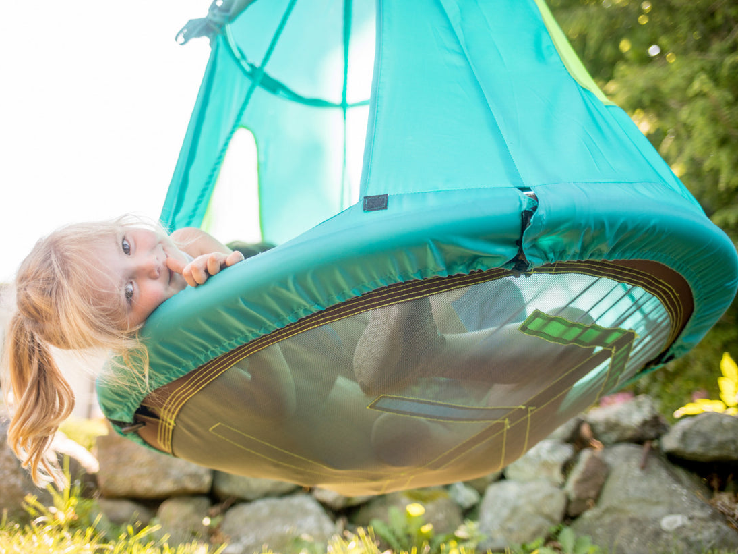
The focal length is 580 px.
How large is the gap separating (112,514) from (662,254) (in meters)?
2.42

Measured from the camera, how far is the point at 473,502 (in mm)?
2747

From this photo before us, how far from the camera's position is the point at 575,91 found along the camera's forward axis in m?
1.07

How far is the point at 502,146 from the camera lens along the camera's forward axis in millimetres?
894

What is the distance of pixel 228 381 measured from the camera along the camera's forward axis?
1.03 metres

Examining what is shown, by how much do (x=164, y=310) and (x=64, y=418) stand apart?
0.34m

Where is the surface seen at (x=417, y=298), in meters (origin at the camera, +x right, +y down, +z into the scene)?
(0.07, 0.03, 0.90)

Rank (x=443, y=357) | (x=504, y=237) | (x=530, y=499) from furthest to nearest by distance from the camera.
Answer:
(x=530, y=499)
(x=443, y=357)
(x=504, y=237)

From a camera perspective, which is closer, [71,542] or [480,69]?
[480,69]

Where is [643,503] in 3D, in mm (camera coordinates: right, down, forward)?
(1082, 889, 2332)

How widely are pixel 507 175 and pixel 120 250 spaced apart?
26.9 inches

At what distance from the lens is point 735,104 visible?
2485mm

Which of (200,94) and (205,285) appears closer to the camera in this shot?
(205,285)

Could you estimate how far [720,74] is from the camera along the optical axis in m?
2.50

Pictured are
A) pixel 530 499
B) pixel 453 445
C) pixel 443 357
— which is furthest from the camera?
pixel 530 499

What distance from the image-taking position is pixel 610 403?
358 cm

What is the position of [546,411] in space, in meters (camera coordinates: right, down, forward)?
(0.39, 0.30, 1.30)

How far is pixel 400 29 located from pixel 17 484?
2.39 m

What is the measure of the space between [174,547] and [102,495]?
1.48 feet

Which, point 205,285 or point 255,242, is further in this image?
point 255,242

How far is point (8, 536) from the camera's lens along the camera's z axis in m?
2.11

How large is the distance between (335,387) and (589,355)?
1.64 feet

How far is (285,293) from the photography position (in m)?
0.85
